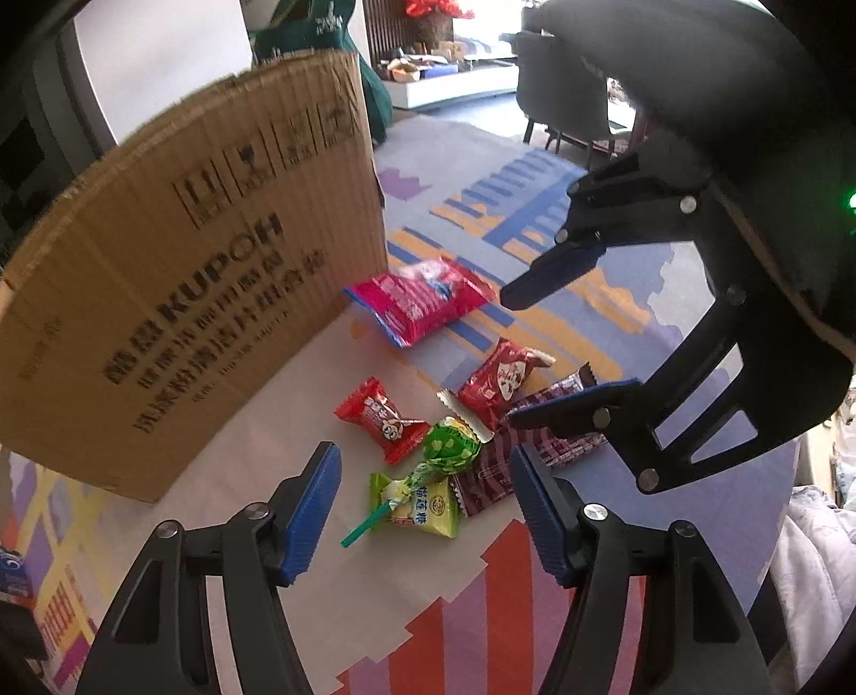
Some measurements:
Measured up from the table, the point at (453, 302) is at 1.7 centimeters.
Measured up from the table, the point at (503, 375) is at 2.3 centimeters.
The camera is 16.4 centimeters above the table.
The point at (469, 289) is 1.7 centimeters above the table.
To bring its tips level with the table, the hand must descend 3.2 centimeters.
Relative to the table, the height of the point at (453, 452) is 2.7 centimeters.
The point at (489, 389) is 2.3 centimeters above the table.
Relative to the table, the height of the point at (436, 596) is 0.0 centimeters.
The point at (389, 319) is 2.0 centimeters above the table.
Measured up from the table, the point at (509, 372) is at 2.3 centimeters.
